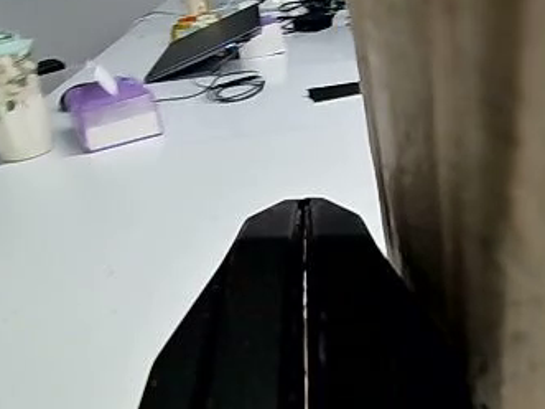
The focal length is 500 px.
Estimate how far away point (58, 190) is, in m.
0.543
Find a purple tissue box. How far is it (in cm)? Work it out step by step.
Pixel: (107, 121)
Edges: (72, 123), (154, 102)
Size in pixels = √((154 - 72)² + (123 - 102)²) = 85 px
True size ≈ 10.2 cm
Distance from the camera = focal length × true size / size in pixels = 500 × 10.2 / 85 = 60.0 cm
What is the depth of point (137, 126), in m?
0.649
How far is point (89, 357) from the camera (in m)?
0.323
